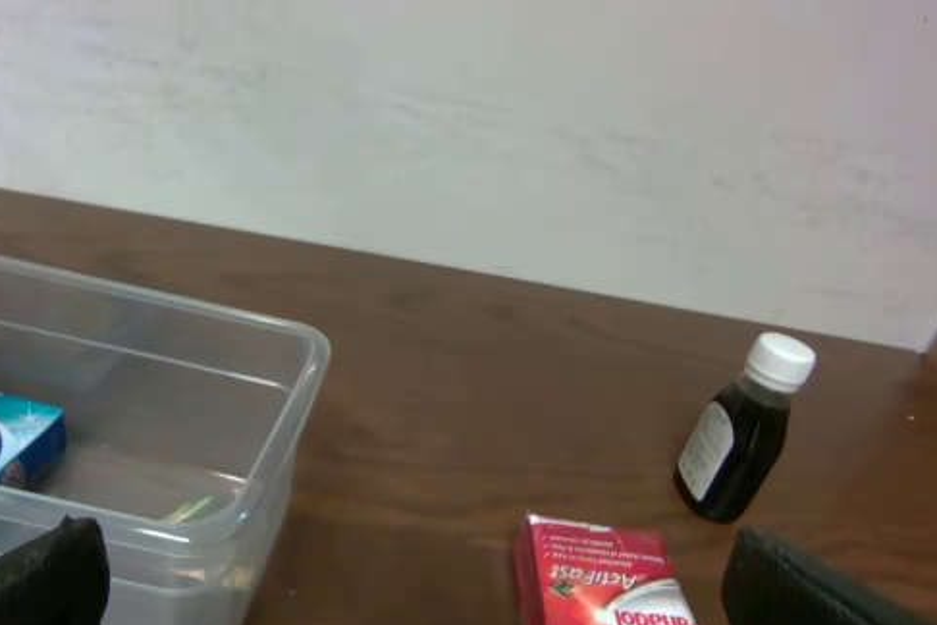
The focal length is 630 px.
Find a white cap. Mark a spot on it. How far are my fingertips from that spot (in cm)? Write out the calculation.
Where the fingertips would meet: pixel (413, 574), depth ≈ 9.5 cm
White cap: pixel (781, 357), depth ≈ 32.6 cm
Forward = object depth − fingertip depth = 32.6 − 9.5 = 23.1 cm
Right of the fingertips ≈ 19.2 cm
Down from the fingertips ≈ -2.8 cm
Distance = √(forward² + right² + down²) = √(23.1² + 19.2² + (-2.8)²) = 30.2 cm
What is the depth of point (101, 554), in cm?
9.6
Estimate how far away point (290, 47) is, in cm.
52.1
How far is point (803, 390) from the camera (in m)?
0.53
